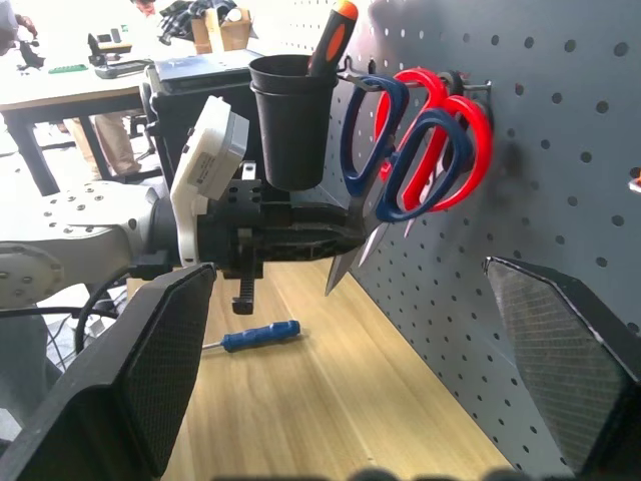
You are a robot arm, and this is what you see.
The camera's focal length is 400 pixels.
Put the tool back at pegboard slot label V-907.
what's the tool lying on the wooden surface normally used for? Turning screws
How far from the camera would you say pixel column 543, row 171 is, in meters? 0.225
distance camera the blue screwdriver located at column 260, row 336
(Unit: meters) 0.423
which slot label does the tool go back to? V-907
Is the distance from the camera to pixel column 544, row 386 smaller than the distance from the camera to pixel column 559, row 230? yes
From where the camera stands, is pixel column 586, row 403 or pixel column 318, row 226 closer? pixel column 586, row 403
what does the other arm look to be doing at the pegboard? Handling scissors on a hook
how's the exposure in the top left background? It's overexposed and washed out there.
